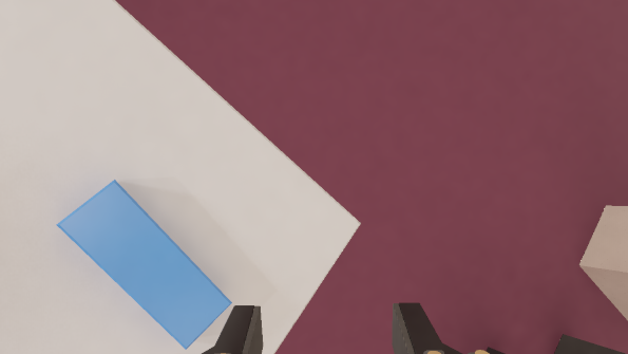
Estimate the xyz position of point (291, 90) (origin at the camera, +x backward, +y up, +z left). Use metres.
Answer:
(-1.310, 0.274, 0.070)

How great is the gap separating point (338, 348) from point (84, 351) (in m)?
1.21

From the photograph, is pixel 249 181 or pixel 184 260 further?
pixel 249 181

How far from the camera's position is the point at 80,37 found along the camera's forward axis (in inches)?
9.99

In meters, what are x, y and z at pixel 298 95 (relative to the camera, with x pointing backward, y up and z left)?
(-1.318, 0.259, 0.051)

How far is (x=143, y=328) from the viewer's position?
10.30 inches

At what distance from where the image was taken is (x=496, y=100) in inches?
67.10

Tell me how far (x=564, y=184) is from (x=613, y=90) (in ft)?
2.02

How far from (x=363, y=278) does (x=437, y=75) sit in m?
0.81

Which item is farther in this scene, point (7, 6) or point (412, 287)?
point (412, 287)

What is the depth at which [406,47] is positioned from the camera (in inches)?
59.64

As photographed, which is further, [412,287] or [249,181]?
[412,287]

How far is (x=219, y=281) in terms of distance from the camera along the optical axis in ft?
0.93

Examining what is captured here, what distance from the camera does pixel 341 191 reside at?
1.37 meters

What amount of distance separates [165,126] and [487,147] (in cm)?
161.1

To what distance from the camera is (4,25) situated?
237 mm

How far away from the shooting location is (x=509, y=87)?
5.709ft

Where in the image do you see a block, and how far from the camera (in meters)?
(146, 263), 0.244 meters
